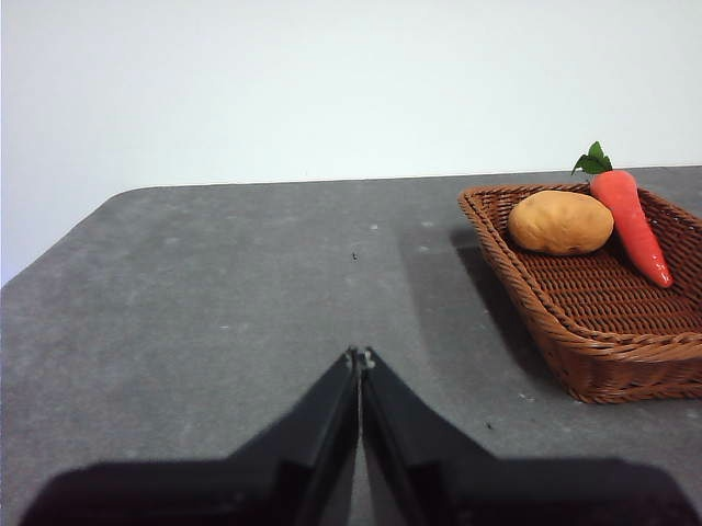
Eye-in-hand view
Operator: Say which is nearer to the lens: the surface at 303,489 or the surface at 524,53.
Robot: the surface at 303,489
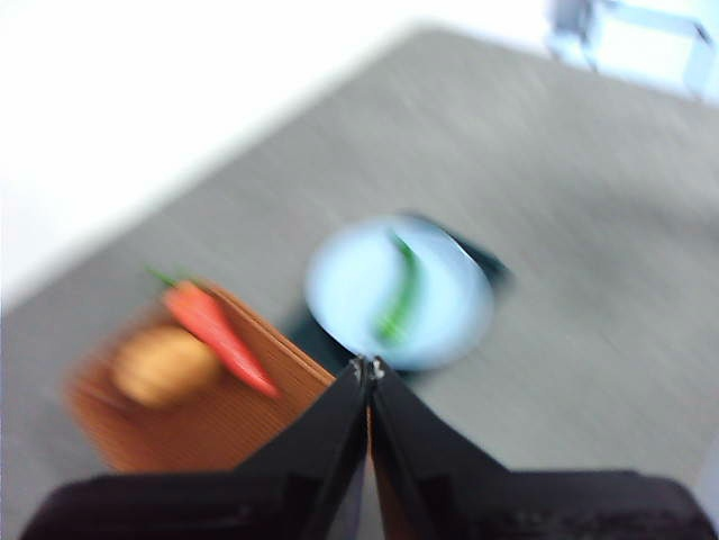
Operator: Say which is nearer to the lens: the surface at 358,125 or the surface at 64,415.
Robot: the surface at 64,415
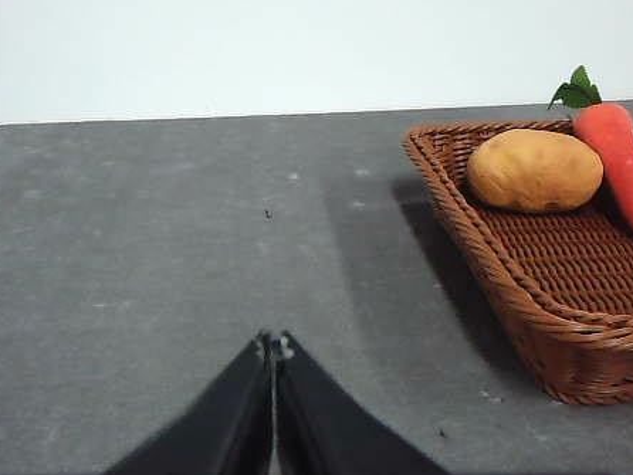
Operator: Say which is nearer to the lens: the surface at 186,258 or the surface at 83,57.
Robot: the surface at 186,258
